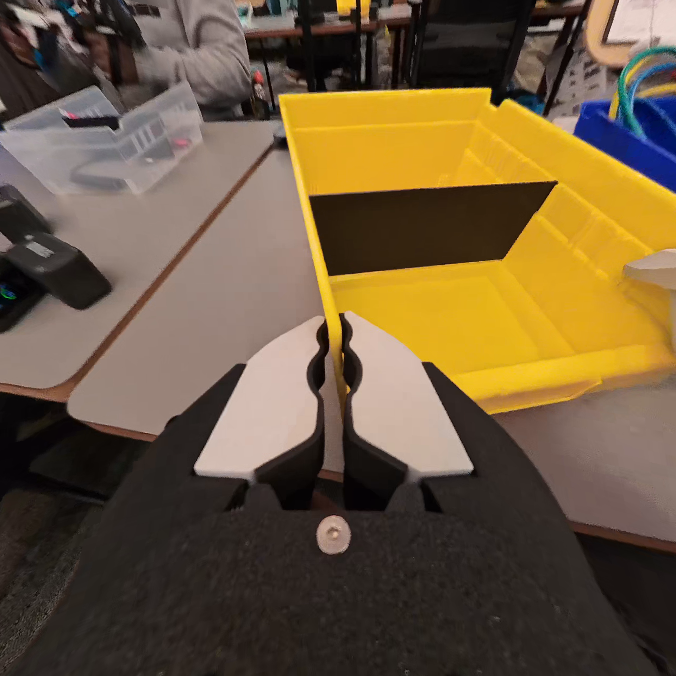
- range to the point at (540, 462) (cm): 19.6
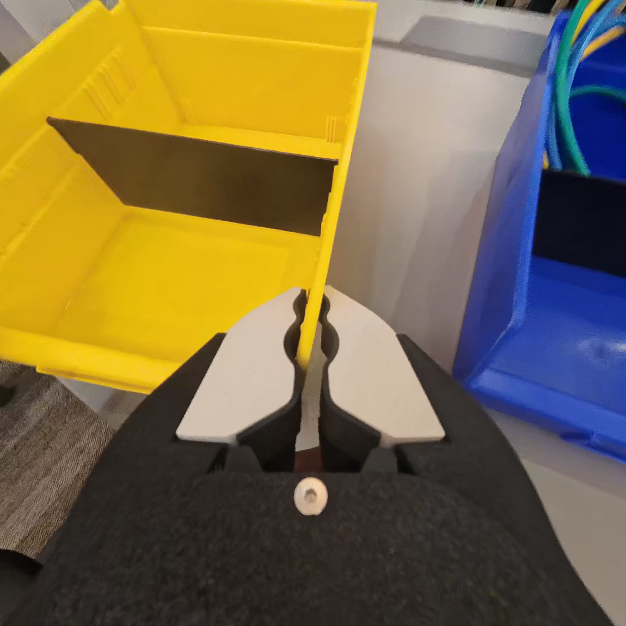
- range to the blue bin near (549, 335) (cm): 20.5
